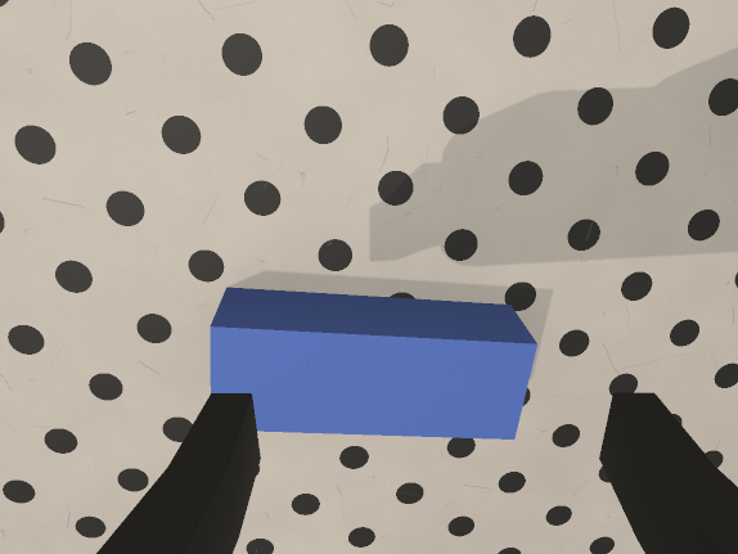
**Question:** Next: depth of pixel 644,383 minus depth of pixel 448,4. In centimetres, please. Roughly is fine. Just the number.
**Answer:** 6

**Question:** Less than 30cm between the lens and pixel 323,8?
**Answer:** Yep.

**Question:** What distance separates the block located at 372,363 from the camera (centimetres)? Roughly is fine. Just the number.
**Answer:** 19

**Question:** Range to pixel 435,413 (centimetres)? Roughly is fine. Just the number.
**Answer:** 20

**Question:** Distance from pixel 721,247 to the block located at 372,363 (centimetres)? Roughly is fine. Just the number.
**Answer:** 15

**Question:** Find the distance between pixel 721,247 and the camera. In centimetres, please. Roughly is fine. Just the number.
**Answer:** 22

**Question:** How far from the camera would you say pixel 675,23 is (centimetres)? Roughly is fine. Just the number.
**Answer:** 18

